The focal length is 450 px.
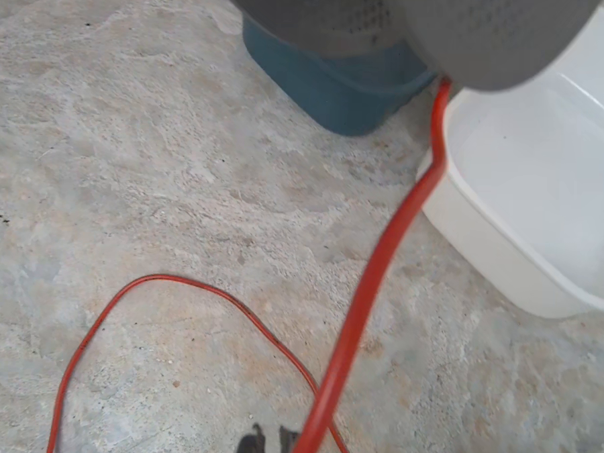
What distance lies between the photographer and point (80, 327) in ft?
0.861

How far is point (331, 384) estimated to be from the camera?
68 mm

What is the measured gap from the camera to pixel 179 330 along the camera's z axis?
0.274 metres

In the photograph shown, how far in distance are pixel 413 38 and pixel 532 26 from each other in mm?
54

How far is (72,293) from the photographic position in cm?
26.8

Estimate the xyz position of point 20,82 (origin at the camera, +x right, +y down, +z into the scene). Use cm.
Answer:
(-20.6, -9.8, 31.3)

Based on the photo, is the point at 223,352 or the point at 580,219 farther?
the point at 580,219

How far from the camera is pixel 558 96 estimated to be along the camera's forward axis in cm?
42.3

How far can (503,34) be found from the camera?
122 mm

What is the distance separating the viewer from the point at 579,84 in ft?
1.388

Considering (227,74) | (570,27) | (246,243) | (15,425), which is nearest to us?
(570,27)

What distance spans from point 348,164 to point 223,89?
112 mm

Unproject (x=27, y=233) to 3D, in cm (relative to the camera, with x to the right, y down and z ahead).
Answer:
(-17.3, 0.4, 27.5)

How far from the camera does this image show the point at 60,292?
26.7 centimetres

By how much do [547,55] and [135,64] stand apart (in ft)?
0.957

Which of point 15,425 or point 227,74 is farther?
point 227,74

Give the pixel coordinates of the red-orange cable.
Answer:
(380,258)

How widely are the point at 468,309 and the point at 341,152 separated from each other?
5.48 inches
